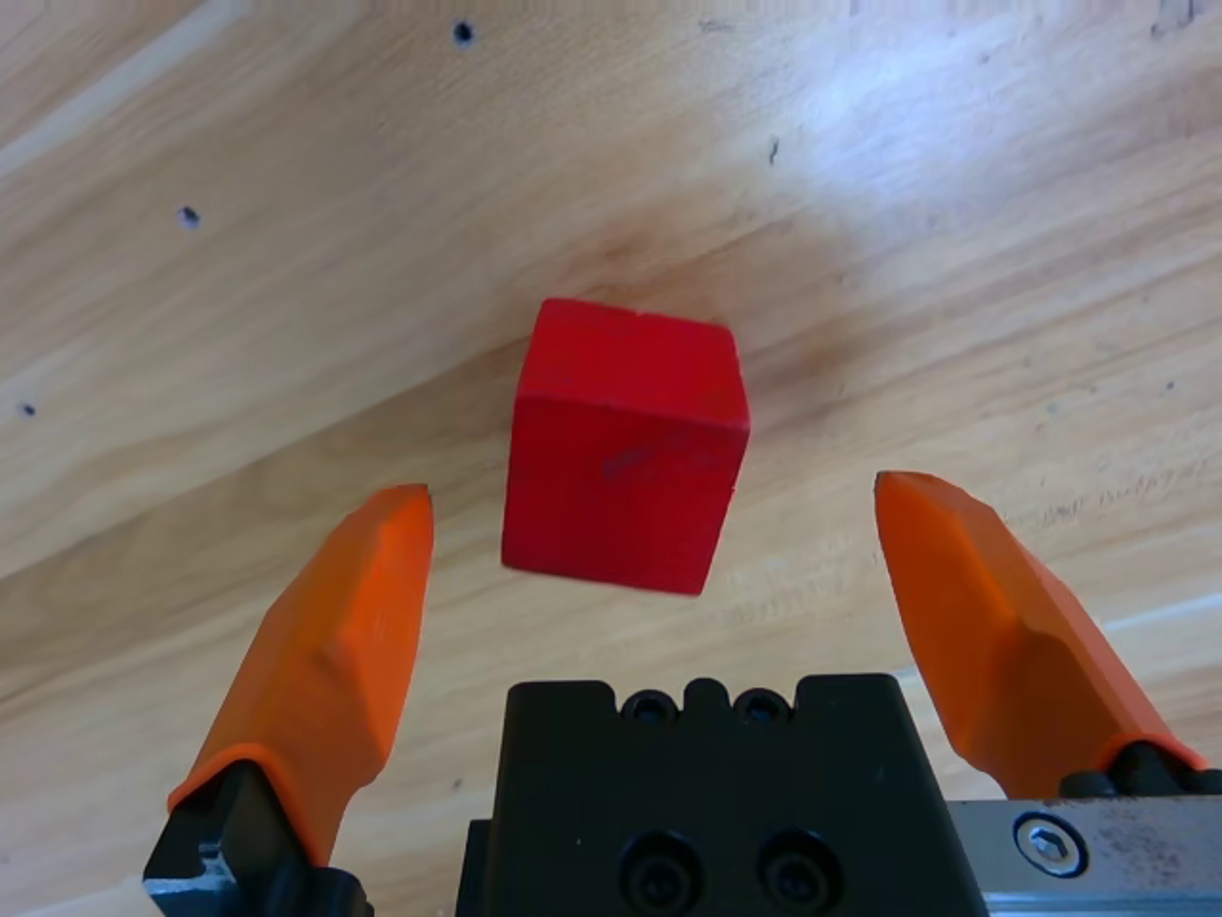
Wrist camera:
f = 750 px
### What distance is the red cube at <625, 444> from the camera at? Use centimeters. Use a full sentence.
From the lens, the red cube at <625, 444> is about 12.7 centimeters away.

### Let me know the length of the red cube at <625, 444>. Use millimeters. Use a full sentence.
Based on the photo, the length of the red cube at <625, 444> is estimated at 54 millimeters.

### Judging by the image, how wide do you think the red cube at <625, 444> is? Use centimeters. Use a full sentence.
The width across the red cube at <625, 444> works out to 3.9 centimeters.

